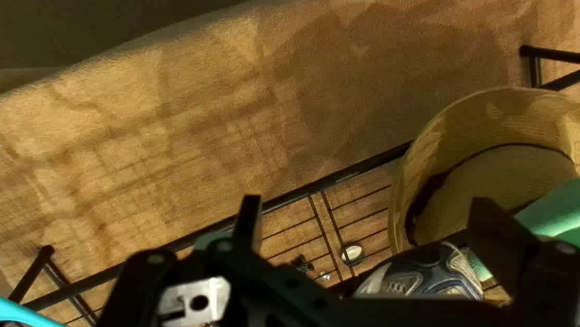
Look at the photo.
[request] So how far is the surface at (431, 105) from the surface at (40, 251)? In mm, please. Leave out the unit.
[reply] 631
[request] Judging from the image, how far is the surface at (510, 249) from the surface at (99, 202)? In mm, please. Leave out the unit.
[reply] 558
[request] The surface at (428, 48): more than 400 mm from the lens or not? Yes or no?
[reply] Yes.
[request] What depth would a depth sensor at the camera report for the surface at (171, 32)? In mm, please. Leave out the unit.
[reply] 507
